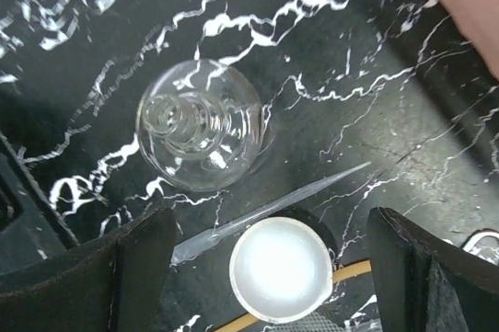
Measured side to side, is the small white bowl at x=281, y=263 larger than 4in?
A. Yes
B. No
B
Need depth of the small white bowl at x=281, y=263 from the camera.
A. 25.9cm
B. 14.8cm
A
